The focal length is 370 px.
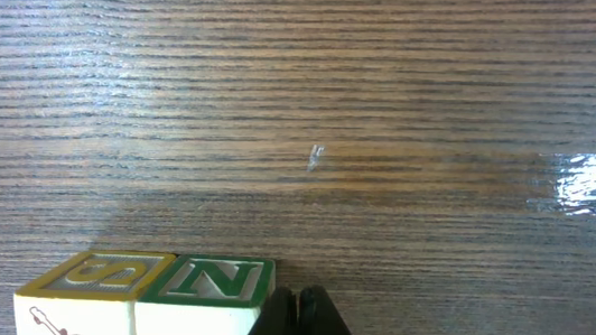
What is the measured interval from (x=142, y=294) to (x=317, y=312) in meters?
0.044

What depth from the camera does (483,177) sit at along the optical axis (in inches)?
4.10

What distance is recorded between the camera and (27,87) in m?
0.107

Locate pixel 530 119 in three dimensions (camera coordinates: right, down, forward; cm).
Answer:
(6.6, -1.4, 10.2)

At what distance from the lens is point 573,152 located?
102mm

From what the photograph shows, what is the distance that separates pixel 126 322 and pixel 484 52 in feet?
0.376

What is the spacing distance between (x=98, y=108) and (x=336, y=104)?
70 millimetres

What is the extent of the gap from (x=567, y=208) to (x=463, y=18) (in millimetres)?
63

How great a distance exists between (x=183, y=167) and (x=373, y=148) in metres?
0.056

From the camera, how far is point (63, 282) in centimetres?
9.0

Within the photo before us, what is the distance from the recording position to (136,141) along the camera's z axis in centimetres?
10.8

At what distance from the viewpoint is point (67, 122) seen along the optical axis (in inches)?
4.25

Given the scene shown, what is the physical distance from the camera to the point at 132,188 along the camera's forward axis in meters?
0.110

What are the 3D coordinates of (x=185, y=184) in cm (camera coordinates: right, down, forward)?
(-3.4, 0.5, 10.9)

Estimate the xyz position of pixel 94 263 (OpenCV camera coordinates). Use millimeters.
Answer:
(-58, 27, 102)

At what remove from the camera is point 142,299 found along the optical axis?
85mm

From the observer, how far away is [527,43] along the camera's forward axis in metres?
0.099

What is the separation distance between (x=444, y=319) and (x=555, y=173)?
5.5cm
